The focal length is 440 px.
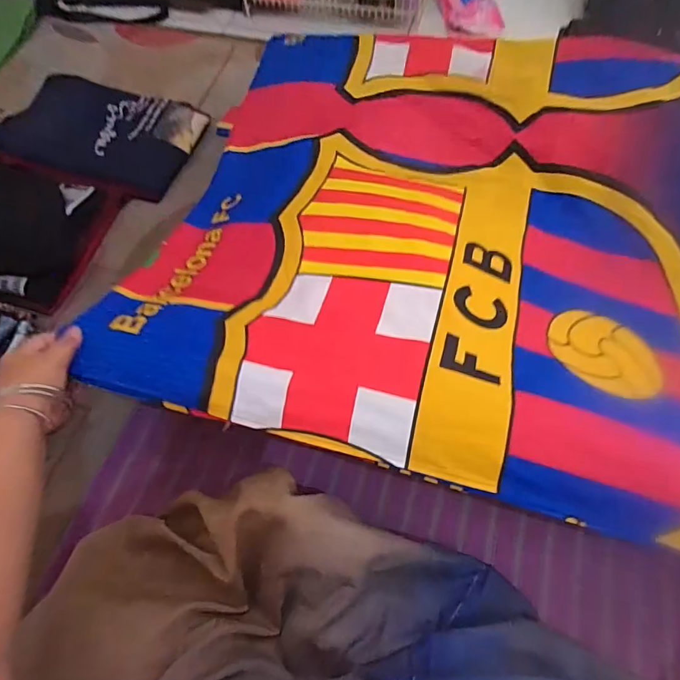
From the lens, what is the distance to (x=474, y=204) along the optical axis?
0.590 m

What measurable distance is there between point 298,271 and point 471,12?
78.0 centimetres

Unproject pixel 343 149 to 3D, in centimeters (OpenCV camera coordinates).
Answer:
(0.6, -26.0, 64.7)

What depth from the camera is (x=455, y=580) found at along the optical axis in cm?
43.8

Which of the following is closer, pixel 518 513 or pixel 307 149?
pixel 518 513

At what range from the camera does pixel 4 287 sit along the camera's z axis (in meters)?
0.679

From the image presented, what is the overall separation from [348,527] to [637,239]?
0.496m

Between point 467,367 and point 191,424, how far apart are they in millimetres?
372

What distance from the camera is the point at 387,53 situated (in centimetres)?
71.9

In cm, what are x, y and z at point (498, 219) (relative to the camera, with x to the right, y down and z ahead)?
(20.2, -15.0, 57.5)

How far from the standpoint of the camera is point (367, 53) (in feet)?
2.380

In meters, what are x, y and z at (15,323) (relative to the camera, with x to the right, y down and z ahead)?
(-0.423, -0.017, 0.596)

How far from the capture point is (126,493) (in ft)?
1.829

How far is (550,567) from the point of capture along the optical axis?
1.583ft

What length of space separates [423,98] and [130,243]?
510 millimetres

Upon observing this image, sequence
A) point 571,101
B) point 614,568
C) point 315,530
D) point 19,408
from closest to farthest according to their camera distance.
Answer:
point 315,530
point 19,408
point 614,568
point 571,101

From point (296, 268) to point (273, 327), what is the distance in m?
0.091

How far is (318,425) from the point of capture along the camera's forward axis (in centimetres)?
43.9

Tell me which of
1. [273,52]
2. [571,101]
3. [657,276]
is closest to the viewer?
[657,276]

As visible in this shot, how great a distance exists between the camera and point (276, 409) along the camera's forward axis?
445 millimetres

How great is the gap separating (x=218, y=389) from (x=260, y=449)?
16.3 centimetres

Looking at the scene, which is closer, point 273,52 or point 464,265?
point 464,265

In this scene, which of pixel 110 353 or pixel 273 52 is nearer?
pixel 110 353
